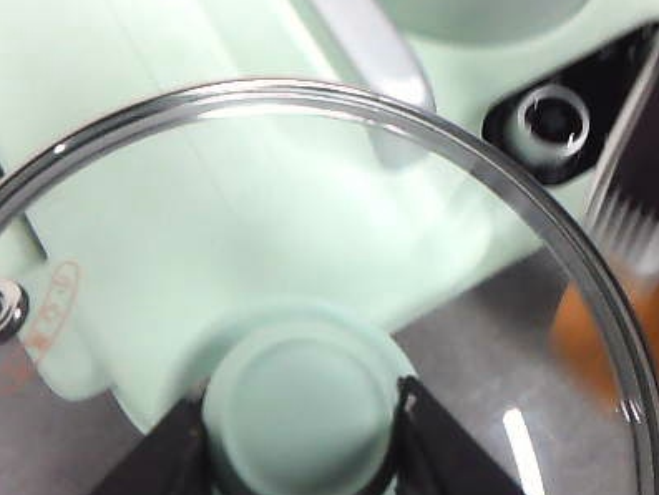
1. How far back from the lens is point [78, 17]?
313 millimetres
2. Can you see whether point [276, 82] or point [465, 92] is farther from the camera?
point [465, 92]
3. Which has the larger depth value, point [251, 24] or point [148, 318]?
point [251, 24]
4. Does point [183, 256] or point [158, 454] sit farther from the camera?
point [183, 256]
